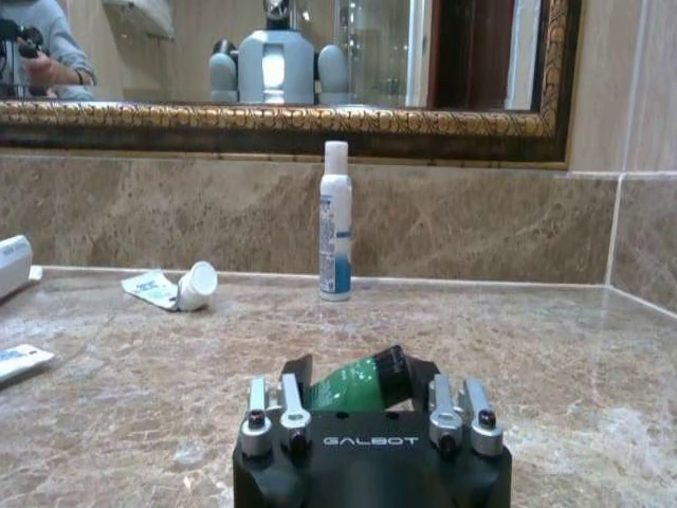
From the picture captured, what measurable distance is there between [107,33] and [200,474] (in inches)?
97.81

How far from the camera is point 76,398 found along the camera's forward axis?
0.743ft

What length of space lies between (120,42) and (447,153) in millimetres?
2399

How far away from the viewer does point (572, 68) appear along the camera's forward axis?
0.453 m

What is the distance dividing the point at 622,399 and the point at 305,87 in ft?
3.814

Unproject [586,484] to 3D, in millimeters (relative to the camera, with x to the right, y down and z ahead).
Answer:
(123, 83, 170)

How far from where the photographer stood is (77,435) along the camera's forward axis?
196 mm

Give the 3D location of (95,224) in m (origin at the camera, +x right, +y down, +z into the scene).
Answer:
(-0.356, -0.039, 0.503)

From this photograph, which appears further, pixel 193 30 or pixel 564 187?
pixel 193 30

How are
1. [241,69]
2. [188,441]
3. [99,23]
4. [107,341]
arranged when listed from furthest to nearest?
[99,23] > [241,69] > [107,341] > [188,441]

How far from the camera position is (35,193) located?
500mm

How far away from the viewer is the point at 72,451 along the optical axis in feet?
0.606

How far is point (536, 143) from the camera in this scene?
1.521ft

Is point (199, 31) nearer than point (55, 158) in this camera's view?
No

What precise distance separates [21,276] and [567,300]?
0.654 m

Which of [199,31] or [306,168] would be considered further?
[199,31]

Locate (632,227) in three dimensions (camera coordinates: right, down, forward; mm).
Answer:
(381, -33, 445)

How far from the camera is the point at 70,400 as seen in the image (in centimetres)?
22.5

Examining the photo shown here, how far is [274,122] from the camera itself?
463 mm

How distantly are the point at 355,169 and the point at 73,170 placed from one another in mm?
403

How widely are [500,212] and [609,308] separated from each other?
0.497 ft

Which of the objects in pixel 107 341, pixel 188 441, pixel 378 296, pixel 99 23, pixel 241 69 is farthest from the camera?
pixel 99 23

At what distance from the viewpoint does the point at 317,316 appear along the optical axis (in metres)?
0.364
